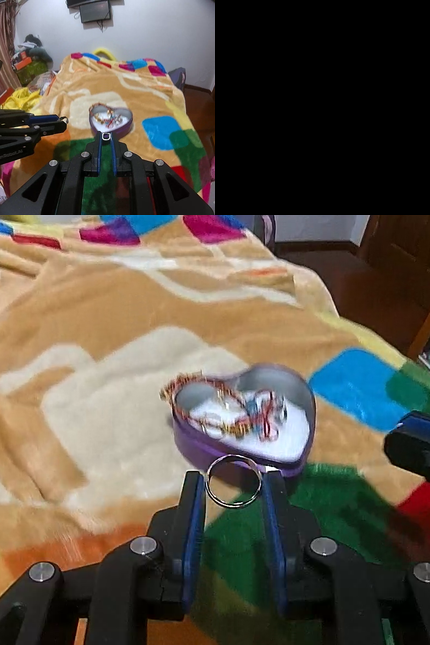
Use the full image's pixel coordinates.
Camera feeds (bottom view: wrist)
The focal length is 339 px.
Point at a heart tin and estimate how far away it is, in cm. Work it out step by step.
Position in the image: (279, 421)
Edge pixels: (170, 410), (315, 425)
Size in pixels = sqrt((315 - 170)**2 + (425 - 410)**2) = 146 px
Physical size ~ 9.5 cm
Distance = focal length * physical size / size in pixels = 339 * 9.5 / 146 = 22.1 cm
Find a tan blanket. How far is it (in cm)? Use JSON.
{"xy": [59, 350], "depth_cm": 26.5}
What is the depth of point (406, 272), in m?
1.73
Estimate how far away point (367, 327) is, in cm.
147.9
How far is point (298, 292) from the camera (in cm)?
53.6
